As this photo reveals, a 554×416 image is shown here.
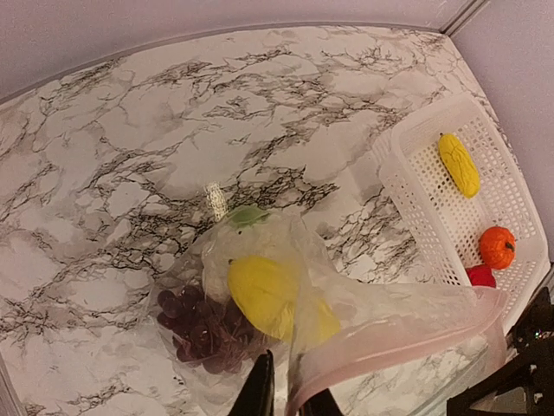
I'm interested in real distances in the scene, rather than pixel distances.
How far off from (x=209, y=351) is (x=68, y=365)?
20.4 centimetres

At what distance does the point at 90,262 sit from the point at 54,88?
288 mm

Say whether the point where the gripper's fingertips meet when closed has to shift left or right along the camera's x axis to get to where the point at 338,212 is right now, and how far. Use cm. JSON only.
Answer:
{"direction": "right", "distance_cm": 7.7}

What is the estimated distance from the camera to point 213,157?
1.247 feet

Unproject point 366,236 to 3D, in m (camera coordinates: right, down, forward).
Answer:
(0.122, 0.032, 0.411)

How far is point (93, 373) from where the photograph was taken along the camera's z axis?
0.277m

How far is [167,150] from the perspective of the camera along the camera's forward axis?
1.203 ft

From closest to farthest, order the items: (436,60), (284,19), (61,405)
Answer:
(61,405) < (284,19) < (436,60)

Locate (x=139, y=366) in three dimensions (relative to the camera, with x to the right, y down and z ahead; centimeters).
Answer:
(-17.5, 18.6, 29.7)

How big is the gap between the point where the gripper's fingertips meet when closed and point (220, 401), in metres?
0.294

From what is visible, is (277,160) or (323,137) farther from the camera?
(323,137)

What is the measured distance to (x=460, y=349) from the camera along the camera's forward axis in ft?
1.351

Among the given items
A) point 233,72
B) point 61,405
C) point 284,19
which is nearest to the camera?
point 61,405

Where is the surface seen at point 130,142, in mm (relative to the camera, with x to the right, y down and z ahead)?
(-208, -97, 355)

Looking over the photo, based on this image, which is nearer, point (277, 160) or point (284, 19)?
point (277, 160)

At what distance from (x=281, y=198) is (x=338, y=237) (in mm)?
94

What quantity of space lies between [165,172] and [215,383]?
0.908 ft

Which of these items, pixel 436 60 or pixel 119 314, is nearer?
pixel 119 314

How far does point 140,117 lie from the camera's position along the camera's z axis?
1.203 ft

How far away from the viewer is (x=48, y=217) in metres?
0.304

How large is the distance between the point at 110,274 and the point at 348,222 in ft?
1.071

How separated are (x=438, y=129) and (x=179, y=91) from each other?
43.7 centimetres

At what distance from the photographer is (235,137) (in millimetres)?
395

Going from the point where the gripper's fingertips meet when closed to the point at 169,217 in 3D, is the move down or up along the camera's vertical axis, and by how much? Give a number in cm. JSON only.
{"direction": "up", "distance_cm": 4.9}

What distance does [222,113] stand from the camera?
0.398m

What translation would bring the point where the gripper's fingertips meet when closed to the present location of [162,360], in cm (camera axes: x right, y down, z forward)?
(-14.7, 12.5, 21.3)

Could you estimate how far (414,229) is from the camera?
408mm
